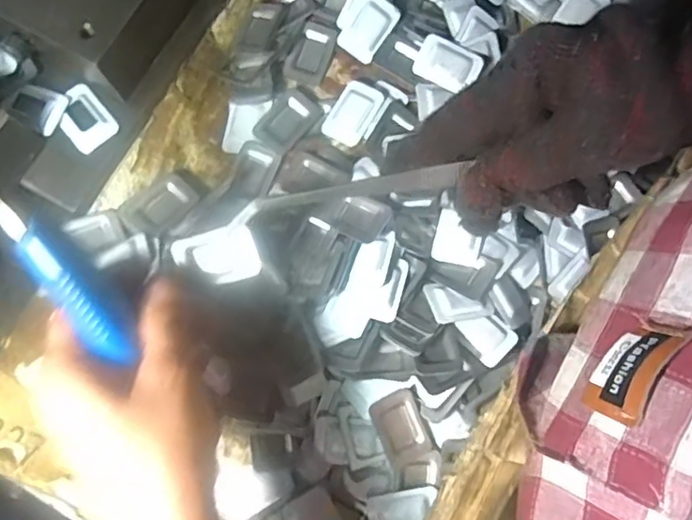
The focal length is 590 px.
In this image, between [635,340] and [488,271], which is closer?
[635,340]

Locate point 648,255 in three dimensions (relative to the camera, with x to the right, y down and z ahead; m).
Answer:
(0.141, -0.002, 0.272)

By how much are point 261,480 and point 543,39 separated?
10.44 inches

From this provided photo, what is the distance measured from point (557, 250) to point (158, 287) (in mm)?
232

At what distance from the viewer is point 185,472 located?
22.5 centimetres

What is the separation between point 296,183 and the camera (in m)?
0.367

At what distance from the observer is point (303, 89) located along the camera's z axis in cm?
38.4

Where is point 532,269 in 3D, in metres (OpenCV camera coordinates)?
(0.114, 0.006, 0.360)

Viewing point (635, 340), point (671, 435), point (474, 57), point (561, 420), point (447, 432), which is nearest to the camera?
point (671, 435)

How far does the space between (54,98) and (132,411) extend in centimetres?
21.7

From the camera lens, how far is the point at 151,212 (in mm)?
357

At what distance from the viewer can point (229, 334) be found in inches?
12.86

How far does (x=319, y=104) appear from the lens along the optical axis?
381mm

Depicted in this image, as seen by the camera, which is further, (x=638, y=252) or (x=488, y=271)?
(x=488, y=271)

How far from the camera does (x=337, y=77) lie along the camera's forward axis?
0.389 m

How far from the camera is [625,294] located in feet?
0.893

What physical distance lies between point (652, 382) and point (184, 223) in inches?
10.22

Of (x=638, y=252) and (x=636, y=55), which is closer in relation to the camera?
(x=636, y=55)

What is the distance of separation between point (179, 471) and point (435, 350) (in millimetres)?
156

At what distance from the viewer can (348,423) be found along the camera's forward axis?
32.7 cm

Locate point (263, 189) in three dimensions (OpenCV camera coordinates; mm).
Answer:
(-51, -44, 372)

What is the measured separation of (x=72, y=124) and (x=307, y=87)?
0.469ft

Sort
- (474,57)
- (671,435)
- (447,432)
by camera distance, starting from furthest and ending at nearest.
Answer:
(474,57) → (447,432) → (671,435)
